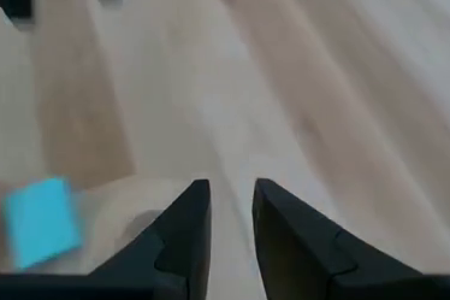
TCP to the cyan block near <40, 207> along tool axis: 5.4cm
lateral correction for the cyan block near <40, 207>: Left
